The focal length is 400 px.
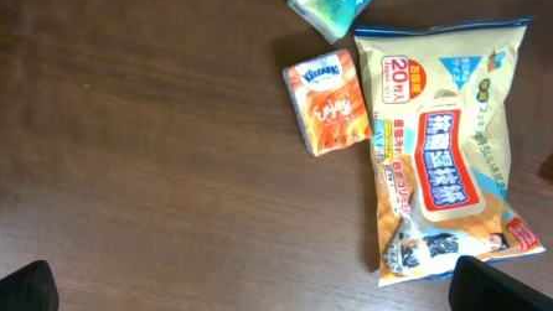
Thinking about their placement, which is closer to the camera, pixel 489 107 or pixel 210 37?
pixel 210 37

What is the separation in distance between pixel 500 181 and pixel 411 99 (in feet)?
0.35

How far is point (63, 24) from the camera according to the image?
0.30m

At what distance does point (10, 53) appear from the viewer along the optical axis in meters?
0.30

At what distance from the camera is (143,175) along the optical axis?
1.080 ft

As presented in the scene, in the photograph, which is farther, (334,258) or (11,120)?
(334,258)

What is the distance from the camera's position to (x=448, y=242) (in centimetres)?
32.7

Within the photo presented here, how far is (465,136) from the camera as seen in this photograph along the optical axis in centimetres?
34.4

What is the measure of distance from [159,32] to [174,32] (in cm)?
1.2

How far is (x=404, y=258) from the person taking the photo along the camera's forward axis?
337 millimetres

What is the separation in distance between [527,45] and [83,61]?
0.39 meters

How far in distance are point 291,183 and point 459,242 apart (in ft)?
0.46

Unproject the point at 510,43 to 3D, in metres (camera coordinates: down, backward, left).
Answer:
(-0.090, -0.326, -0.187)

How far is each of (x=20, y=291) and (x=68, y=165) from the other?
26.6 centimetres

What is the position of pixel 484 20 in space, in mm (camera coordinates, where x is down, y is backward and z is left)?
(-121, -361, -185)

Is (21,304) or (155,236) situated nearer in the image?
(21,304)

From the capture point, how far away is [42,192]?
0.32m

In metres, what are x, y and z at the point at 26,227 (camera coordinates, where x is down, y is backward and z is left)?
(0.059, -0.319, 0.204)

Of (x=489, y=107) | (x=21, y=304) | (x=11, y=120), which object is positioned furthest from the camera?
(x=489, y=107)

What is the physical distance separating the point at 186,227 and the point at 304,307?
0.13m

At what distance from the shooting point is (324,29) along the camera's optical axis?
0.32 metres

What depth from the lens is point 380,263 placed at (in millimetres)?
373

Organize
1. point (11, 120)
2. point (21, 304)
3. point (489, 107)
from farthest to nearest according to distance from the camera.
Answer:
1. point (489, 107)
2. point (11, 120)
3. point (21, 304)
